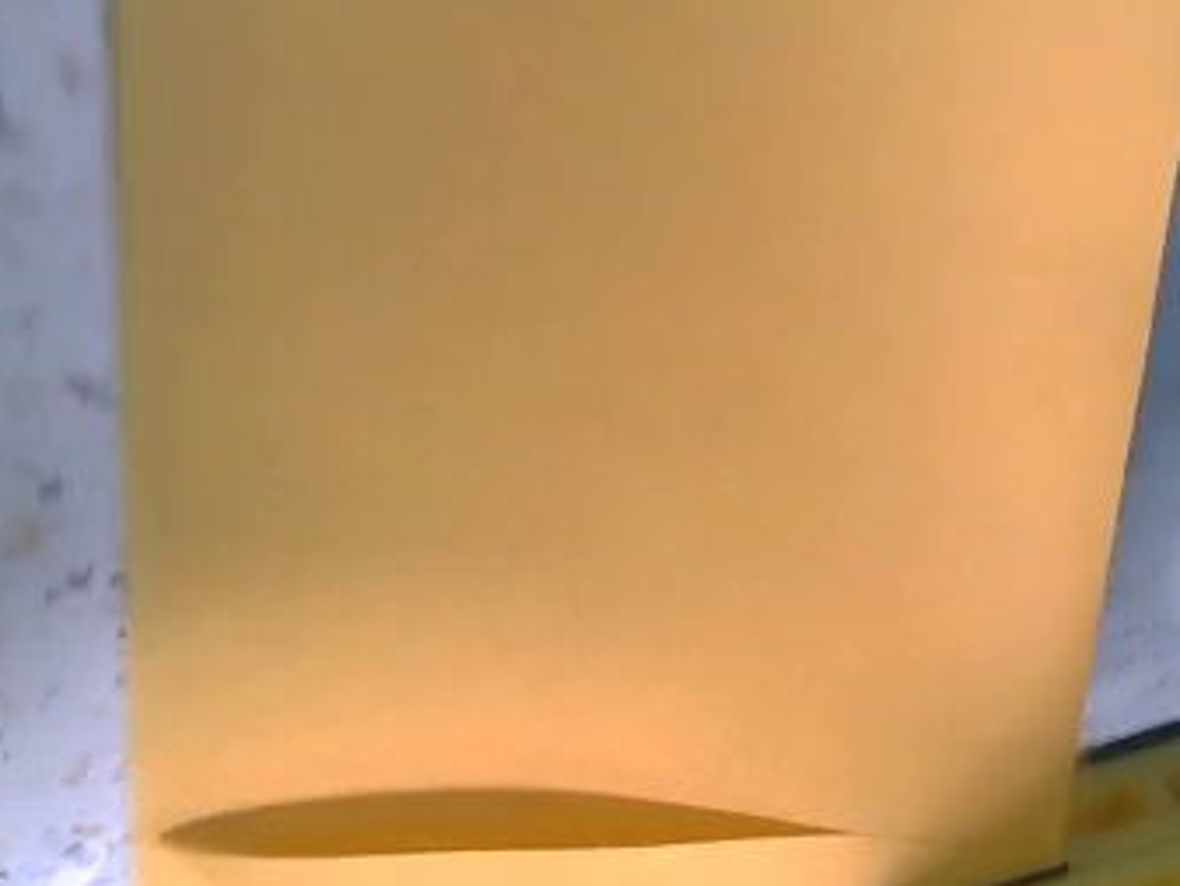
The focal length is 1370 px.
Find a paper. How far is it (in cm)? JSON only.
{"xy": [649, 124], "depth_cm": 12.3}
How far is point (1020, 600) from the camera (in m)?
0.139
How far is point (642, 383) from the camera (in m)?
0.129
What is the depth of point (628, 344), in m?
0.128
